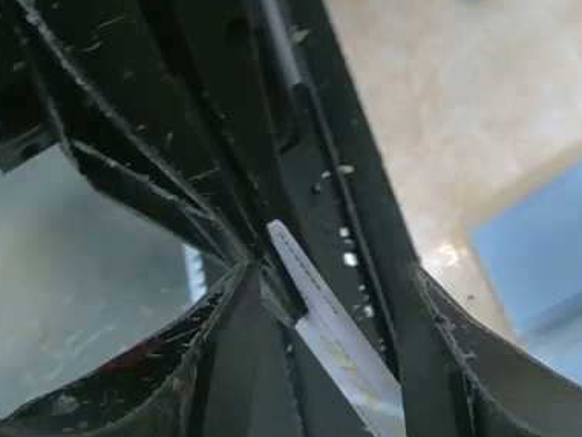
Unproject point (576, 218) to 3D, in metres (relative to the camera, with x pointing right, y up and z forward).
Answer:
(0.137, 0.000, 0.308)

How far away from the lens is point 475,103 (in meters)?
0.37

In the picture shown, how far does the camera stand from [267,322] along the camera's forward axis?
416mm

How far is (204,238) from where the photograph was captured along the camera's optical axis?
0.19m

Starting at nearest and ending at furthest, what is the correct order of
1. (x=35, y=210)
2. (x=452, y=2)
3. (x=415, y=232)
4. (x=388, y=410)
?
(x=388, y=410) → (x=415, y=232) → (x=452, y=2) → (x=35, y=210)

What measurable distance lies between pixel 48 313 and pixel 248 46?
1.547ft

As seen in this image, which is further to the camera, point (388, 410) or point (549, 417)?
point (388, 410)

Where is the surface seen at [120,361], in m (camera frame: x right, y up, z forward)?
(-0.023, -0.019, 0.094)

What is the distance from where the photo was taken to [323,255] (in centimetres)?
41.1

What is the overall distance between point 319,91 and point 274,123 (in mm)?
38

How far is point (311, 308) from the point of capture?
182mm

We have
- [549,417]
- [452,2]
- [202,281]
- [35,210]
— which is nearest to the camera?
[549,417]

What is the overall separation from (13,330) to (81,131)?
0.47 m

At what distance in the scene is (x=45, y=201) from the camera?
24.96 inches

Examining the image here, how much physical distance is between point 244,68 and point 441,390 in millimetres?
99

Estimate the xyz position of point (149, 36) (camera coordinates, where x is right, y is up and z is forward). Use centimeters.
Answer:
(-3.0, 3.9, 14.3)

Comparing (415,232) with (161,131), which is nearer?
(161,131)

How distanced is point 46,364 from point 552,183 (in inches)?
16.45

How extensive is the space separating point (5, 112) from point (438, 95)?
269 millimetres

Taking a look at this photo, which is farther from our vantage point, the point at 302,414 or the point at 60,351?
the point at 60,351

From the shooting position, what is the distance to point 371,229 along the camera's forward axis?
1.304ft

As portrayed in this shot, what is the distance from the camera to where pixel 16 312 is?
0.61 meters

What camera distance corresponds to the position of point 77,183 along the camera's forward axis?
60.7cm
